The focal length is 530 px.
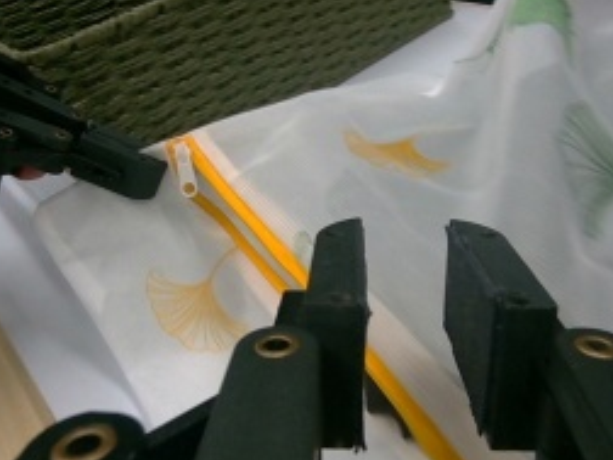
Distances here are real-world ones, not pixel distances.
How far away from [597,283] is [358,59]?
1.021ft

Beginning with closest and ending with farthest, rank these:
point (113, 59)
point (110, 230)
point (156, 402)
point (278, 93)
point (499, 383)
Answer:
point (499, 383) → point (156, 402) → point (110, 230) → point (113, 59) → point (278, 93)

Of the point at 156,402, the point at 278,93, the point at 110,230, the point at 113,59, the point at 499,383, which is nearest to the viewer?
the point at 499,383

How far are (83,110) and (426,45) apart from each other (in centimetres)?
30.8

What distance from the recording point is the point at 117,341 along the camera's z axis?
26.8 centimetres

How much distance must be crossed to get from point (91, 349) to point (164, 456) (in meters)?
0.257

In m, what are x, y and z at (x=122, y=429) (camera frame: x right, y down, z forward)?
(-0.020, 0.022, 0.060)

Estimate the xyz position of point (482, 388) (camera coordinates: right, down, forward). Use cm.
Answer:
(2.6, 2.3, 7.5)

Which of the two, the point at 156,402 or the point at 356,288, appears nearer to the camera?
the point at 356,288

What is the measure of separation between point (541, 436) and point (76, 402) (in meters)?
0.256

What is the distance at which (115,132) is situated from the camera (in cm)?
27.5

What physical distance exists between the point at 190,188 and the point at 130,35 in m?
0.137

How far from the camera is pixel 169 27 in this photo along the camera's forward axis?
1.153 feet

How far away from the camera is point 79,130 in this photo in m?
0.270

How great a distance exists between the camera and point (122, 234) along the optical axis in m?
0.282

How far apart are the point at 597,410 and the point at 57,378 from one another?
291 millimetres

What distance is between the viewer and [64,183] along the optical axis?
1.465ft

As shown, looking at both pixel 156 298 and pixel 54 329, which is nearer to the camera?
pixel 156 298

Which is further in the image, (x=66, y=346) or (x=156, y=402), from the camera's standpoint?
(x=66, y=346)

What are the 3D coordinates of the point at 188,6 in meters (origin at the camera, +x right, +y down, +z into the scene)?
(-0.076, -0.147, 0.354)

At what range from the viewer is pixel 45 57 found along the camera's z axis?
0.312m

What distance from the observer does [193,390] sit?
0.817ft

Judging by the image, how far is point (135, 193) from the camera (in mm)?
268
